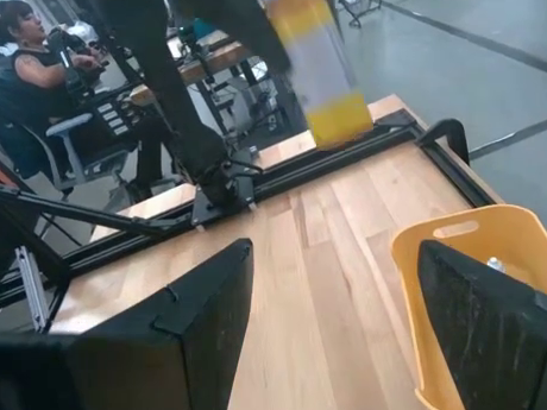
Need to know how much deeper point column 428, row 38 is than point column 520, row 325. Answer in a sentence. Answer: Behind point column 520, row 325, at a greater camera distance, sits point column 428, row 38, by 11.2 ft.
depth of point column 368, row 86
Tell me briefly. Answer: Point column 368, row 86 is at a depth of 10.6 ft.
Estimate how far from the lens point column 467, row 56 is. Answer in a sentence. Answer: The image puts point column 467, row 56 at a depth of 9.6 ft.
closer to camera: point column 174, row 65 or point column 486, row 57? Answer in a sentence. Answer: Of point column 174, row 65 and point column 486, row 57, the lower depth value goes to point column 174, row 65.
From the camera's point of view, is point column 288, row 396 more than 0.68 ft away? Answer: yes
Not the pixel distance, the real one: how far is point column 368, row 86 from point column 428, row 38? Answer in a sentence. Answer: In the real scene, point column 368, row 86 and point column 428, row 38 are separated by 2.8 ft, point to point.
